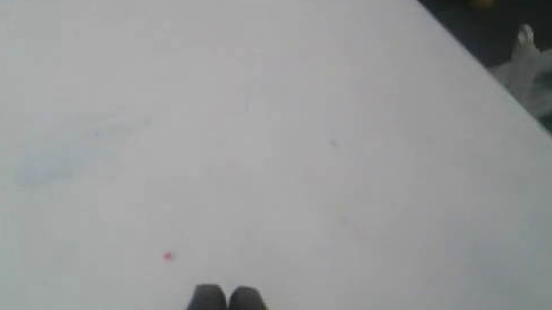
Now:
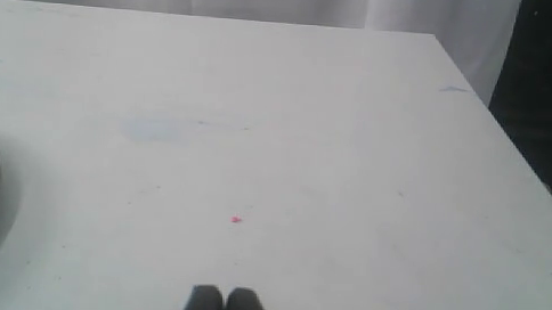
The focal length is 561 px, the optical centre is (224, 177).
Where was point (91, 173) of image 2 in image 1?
[1, 261]
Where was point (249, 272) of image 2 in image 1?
moved
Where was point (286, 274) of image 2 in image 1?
hidden
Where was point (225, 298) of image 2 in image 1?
on the gripper
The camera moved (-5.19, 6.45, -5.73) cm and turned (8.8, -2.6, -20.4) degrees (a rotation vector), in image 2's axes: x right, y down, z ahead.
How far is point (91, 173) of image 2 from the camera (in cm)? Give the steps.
Same point in image 1: (1, 261)
Lens distortion: small
With the camera's turn undone = (1, 261) rotated by (-8.8, 2.6, 20.4) degrees = (-6, 267)
Parallax in x = -6 − 91 = -97 px
Pixels from centre = -6 − 224 = -230 px
Depth = (focal length × move right − pixels from centre × move ahead) ÷ parallax = (561 × (-5.19) − (-230) × (-5.73)) ÷ (-97) = (-2911.59 − 1317.9) ÷ (-97) = -4229.49 ÷ (-97) = 43.6 cm
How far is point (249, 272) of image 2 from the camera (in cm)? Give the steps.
Same point in image 1: it moved, so can't triangulate
Estimated depth ≈ 11.0 cm
